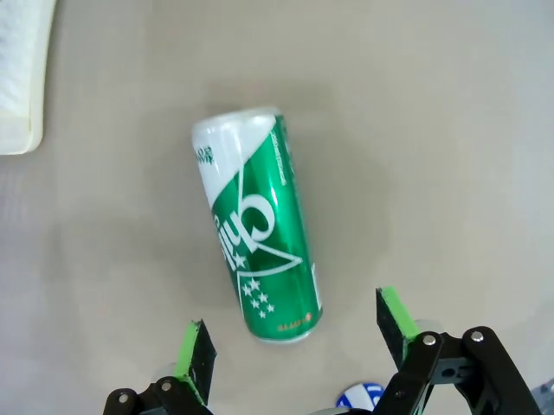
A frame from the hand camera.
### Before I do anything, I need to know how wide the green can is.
4.6 centimeters

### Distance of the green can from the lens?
16.3 centimeters

